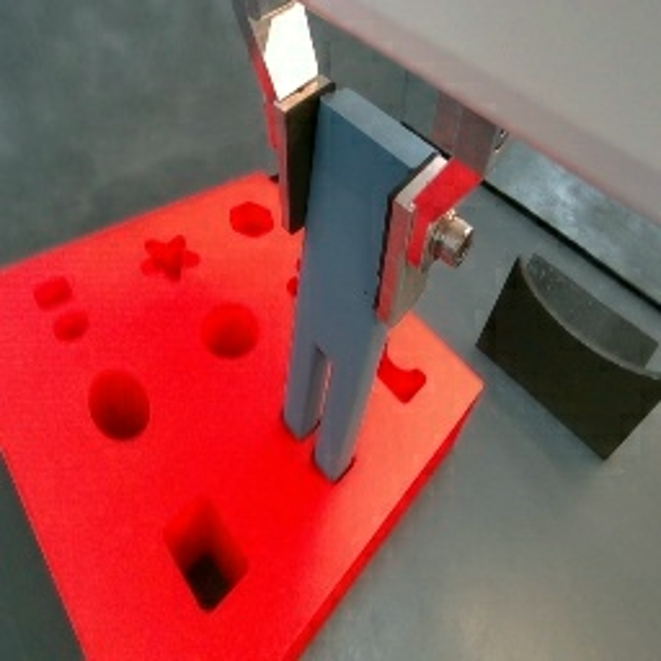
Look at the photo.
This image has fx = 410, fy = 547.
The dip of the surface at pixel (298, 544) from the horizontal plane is 1°.
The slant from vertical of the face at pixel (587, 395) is 1°.
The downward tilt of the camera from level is 42°.
